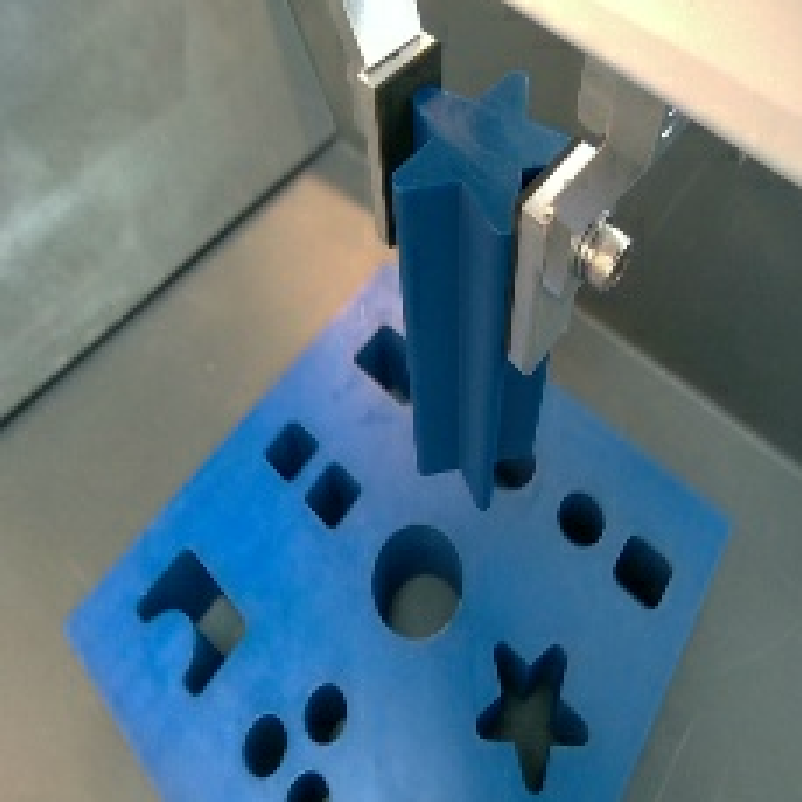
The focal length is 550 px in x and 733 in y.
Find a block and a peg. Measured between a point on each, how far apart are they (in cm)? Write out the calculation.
Block: at (302, 604), depth ~ 25.5 cm
Peg: at (467, 288), depth ~ 12.8 cm
Offset across the image ~ 11.7 cm
Depth offset = 25.5 - 12.8 = 12.7 cm
Straight-line distance = sqrt(offset across the image**2 + depth offset**2) = sqrt(11.7**2 + 12.7**2) = 17.3 cm
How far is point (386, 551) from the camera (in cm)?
27.2
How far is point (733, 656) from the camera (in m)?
0.282
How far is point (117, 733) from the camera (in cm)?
28.0
